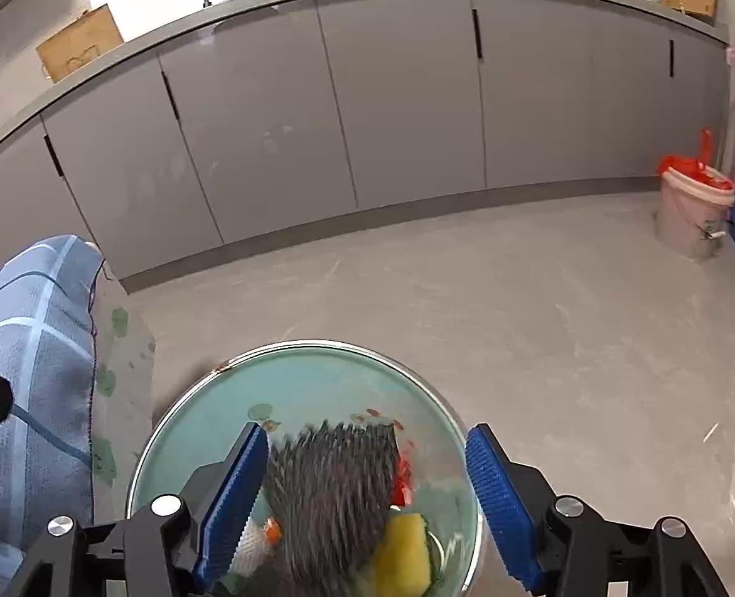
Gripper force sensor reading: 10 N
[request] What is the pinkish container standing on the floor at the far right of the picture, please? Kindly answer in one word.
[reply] Bucket
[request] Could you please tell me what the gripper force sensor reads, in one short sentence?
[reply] The gripper force sensor reads 10 N.
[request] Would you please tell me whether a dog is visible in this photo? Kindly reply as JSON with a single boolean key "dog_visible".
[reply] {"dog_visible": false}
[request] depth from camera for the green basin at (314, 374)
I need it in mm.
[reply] 262
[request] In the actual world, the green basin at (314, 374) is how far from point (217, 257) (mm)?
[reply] 1023
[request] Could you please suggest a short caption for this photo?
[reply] Robot gripper in a kitchen
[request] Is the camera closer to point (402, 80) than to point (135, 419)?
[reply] no
